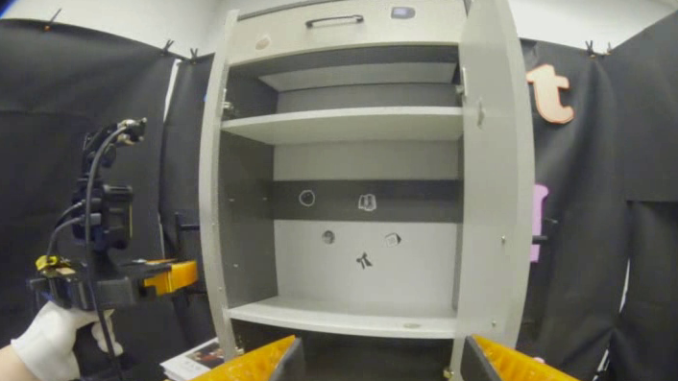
Operator: I need the actual distance from the point at (444, 222) to the grey shoe cabinet at pixel (351, 25), not the on-screen one.
Robot: roughly 61.5 cm
Operator: How far off is the point at (336, 190) from the point at (563, 361)?
Robot: roughly 121.8 cm
Operator: depth of the grey shoe cabinet at pixel (351, 25)
Robot: roughly 54.2 cm
Operator: distance camera the point at (563, 361)
Robot: roughly 83.0 cm
Operator: distance camera the point at (572, 287)
Robot: roughly 85.7 cm
Operator: Find the distance between the point at (444, 222) and the camera.
Robot: roughly 80.9 cm
Operator: In this picture, how far from the camera is the point at (336, 190)?
Robot: roughly 87.7 cm
